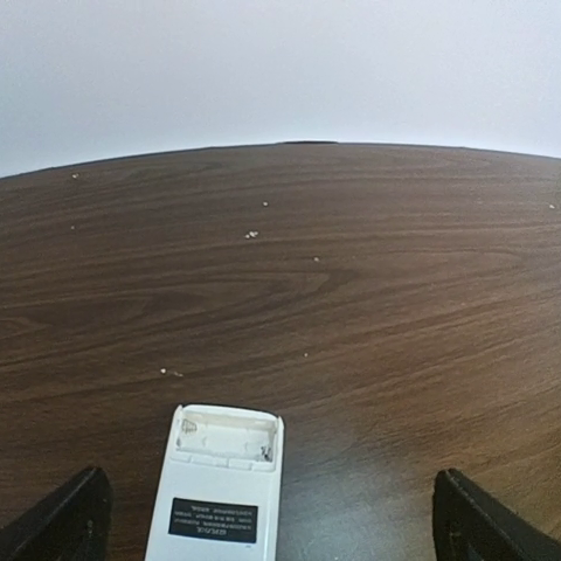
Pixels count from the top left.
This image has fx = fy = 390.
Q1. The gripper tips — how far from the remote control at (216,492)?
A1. 7.2 centimetres

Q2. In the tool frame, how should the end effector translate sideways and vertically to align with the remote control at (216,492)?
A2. 2.3 centimetres left and 5.5 centimetres down

